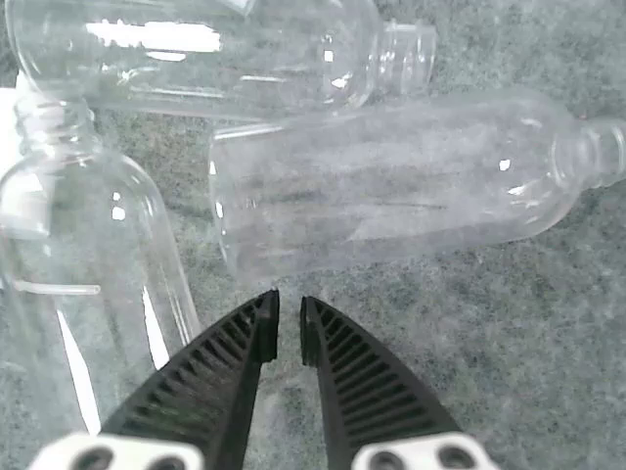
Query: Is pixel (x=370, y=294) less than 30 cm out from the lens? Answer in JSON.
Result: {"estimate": true}
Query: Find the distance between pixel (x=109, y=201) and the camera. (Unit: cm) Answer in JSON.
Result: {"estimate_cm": 14.2}
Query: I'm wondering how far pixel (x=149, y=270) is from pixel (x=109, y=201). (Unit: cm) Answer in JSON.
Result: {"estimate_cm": 2.6}
